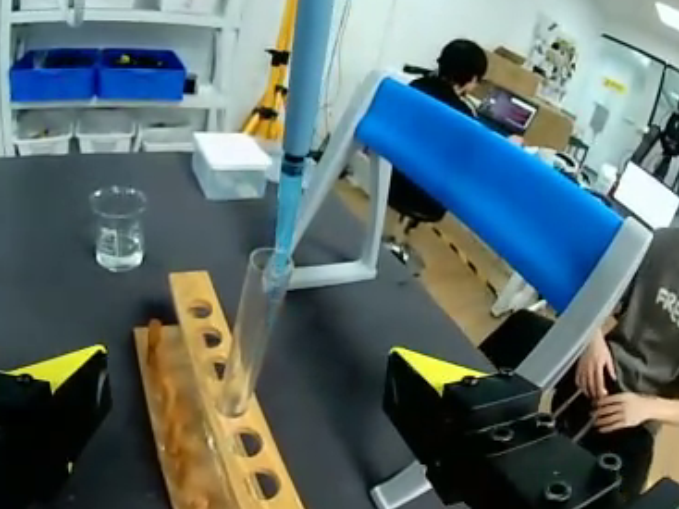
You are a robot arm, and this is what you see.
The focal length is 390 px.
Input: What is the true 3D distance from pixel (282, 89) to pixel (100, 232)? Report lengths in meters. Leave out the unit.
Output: 1.81
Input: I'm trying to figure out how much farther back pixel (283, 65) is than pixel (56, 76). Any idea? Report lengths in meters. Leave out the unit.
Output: 0.53
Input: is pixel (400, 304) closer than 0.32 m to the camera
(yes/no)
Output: no
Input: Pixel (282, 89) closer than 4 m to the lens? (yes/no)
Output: yes
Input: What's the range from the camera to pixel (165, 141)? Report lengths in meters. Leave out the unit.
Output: 1.86
